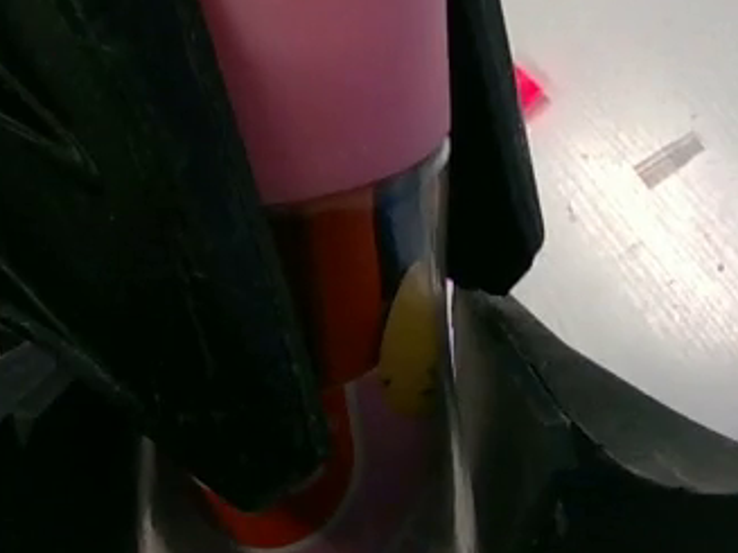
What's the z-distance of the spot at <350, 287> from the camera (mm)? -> The spot at <350, 287> sits about 93 mm away.
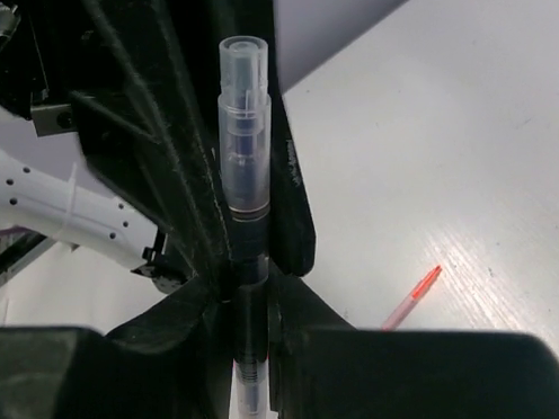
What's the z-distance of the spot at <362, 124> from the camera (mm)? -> The spot at <362, 124> sits about 627 mm away.
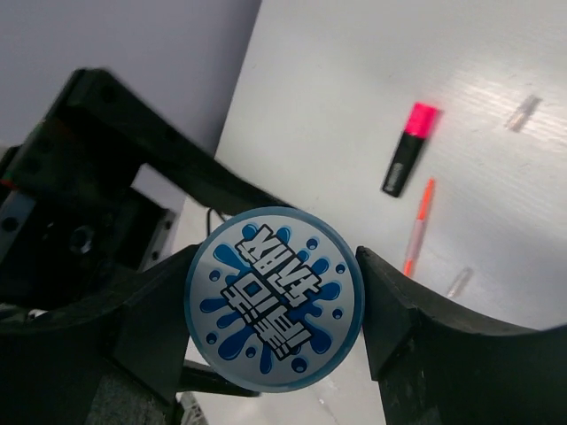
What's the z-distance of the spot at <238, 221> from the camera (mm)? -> The spot at <238, 221> sits about 124 mm away.
